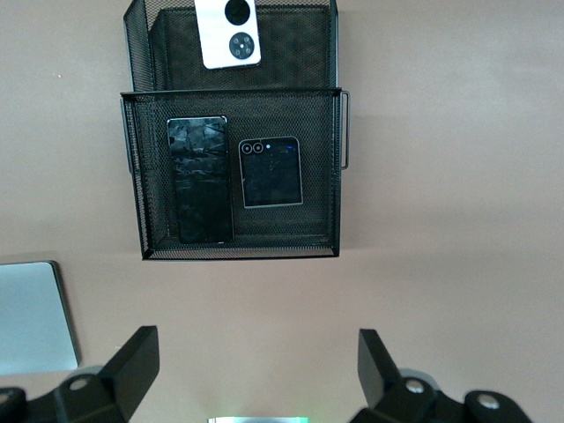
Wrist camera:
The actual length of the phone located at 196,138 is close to 151 mm.
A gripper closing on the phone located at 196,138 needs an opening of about 67 mm.
